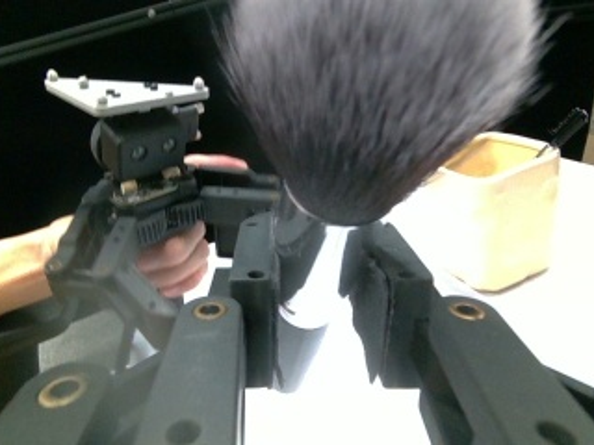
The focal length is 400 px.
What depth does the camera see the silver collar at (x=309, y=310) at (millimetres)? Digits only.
92

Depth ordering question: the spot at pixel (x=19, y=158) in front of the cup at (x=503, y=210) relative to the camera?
no

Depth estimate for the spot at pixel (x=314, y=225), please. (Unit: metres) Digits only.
0.078

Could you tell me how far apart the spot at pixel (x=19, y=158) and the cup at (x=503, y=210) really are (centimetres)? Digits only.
100.1

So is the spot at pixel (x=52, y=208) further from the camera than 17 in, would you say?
yes

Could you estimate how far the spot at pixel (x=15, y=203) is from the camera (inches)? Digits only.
36.8

